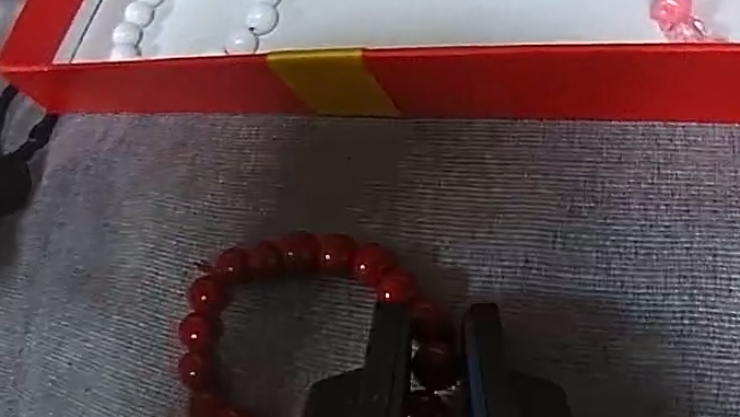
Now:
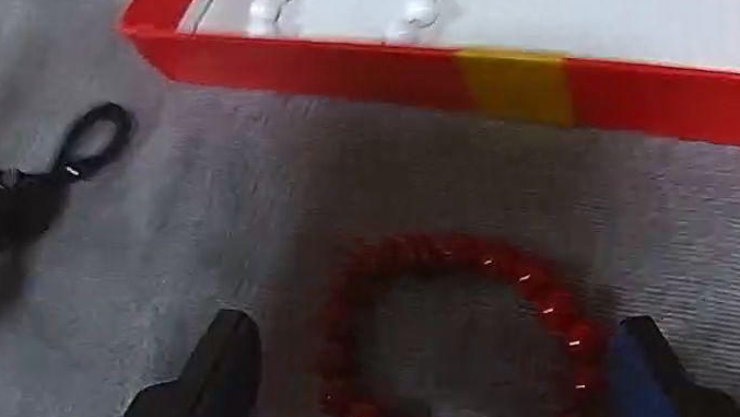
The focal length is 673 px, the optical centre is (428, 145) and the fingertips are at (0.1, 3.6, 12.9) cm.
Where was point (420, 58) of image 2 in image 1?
[240, 66]
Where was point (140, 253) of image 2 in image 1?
[26, 278]
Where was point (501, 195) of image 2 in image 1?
[341, 192]
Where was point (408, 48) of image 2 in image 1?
[231, 58]
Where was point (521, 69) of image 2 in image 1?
[333, 65]
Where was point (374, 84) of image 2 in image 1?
[212, 96]
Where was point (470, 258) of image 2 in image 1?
[313, 258]
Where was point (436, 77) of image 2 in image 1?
[263, 82]
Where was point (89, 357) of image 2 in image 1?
out of view
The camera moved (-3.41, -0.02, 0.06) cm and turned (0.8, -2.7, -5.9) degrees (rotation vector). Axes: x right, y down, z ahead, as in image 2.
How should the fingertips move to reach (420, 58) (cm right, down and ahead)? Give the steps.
Same point in image 1: (240, 66)
Lens distortion: small
Corrected for the turn = (240, 66) rotated by (-0.8, 2.7, 5.9) degrees = (282, 59)
Parallax in x = 282 - 420 = -138 px
Pixels from centre = 282 - 428 = -146 px
Depth = (focal length * move right - pixels from centre * move ahead) / parallax = (673 * (-3.41) - (-146) * 0.06) / (-138) = (-2294.93 - (-8.76)) / (-138) = -2286.17 / (-138) = 16.6 cm
Right of the camera = (x - centre x) * depth / focal length = (420 - 428) * 16.6 / 673 = -0.2 cm
Down from the camera = (y - centre y) * depth / focal length = (58 - 145) * 16.6 / 673 = -2.1 cm
Offset = (right, down, depth) - fingertips = (-0.2, -2.1, 16.6) - (0.1, 3.6, 12.9) = (-0.3, -5.7, 3.7) cm
Would the fingertips close on that exact spot? no
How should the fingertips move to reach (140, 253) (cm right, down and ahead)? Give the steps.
Same point in image 1: (26, 278)
Lens distortion: too large to triangulate
Depth ≈ 18.1 cm
Right of the camera ≈ -8.4 cm
Down from the camera ≈ 3.1 cm
Offset = (right, down, depth) - fingertips = (-8.4, 3.1, 18.1) - (0.1, 3.6, 12.9) = (-8.5, -0.5, 5.2) cm
Would the fingertips close on that exact spot? no
